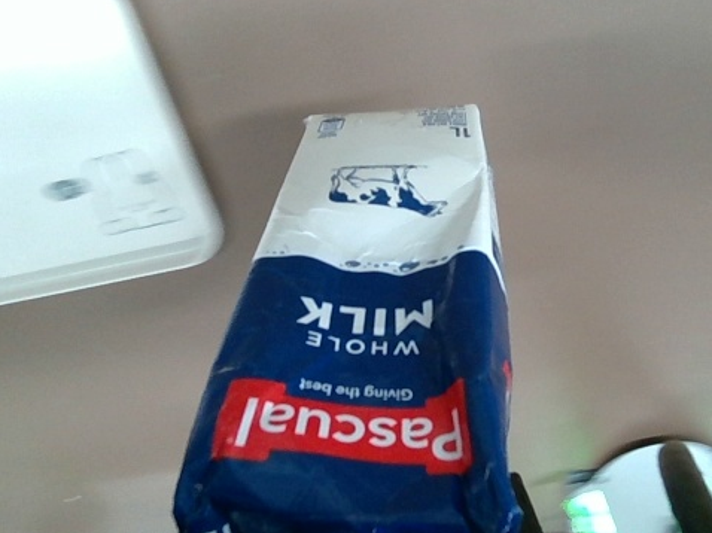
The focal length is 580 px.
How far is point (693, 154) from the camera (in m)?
0.438
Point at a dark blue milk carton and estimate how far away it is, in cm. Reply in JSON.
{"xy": [349, 441], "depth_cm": 11.9}
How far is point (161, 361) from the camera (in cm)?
54.0
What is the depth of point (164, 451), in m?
0.611
